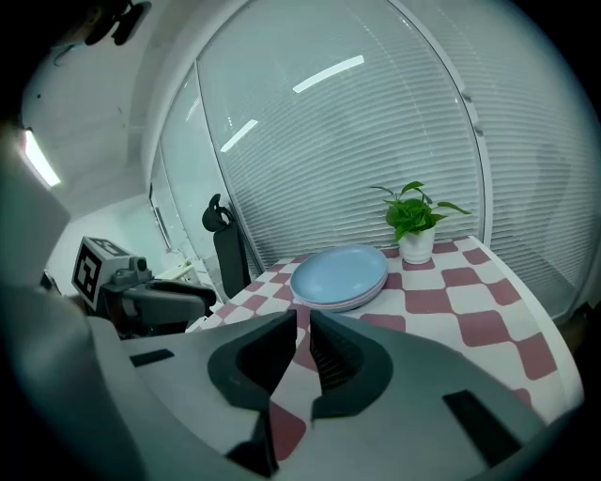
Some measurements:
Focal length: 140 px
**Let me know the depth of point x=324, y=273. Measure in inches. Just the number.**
16.5

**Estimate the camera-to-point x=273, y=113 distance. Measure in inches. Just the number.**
18.7

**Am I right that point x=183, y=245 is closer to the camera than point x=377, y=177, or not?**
no

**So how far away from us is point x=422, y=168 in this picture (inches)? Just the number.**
13.3

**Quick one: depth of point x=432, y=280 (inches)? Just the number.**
9.6

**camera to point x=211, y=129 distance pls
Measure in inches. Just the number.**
25.6

